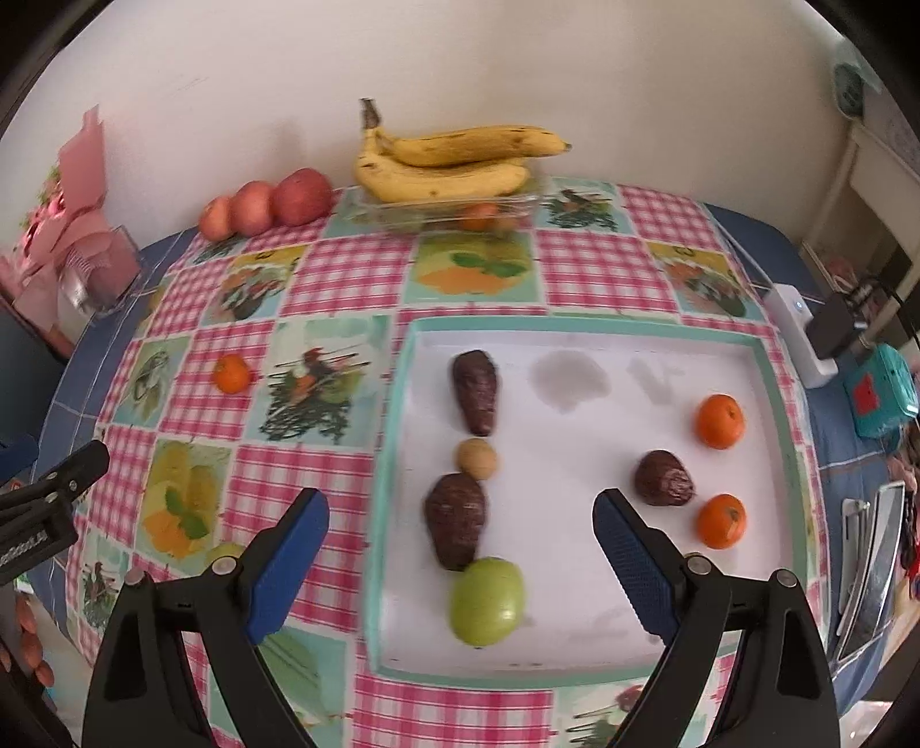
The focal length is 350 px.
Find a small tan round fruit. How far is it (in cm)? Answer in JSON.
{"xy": [476, 458], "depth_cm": 20.3}
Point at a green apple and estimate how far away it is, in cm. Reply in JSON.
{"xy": [487, 602], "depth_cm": 15.3}
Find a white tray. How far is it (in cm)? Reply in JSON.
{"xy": [575, 645], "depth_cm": 16.5}
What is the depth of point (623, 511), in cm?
9.0
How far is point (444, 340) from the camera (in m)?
0.263
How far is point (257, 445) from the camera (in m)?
0.248
